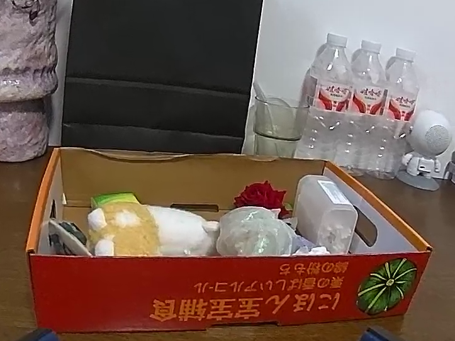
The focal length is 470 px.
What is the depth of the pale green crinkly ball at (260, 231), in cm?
40.0
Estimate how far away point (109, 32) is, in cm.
57.3
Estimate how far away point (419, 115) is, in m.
0.743
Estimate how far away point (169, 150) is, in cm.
64.6
